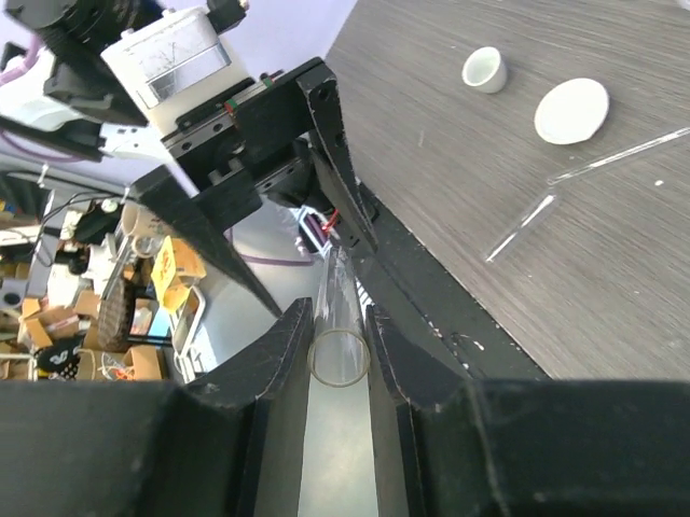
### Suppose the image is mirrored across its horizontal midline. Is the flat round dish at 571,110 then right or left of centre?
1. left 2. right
2. right

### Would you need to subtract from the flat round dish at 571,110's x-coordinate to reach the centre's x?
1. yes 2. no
1. yes

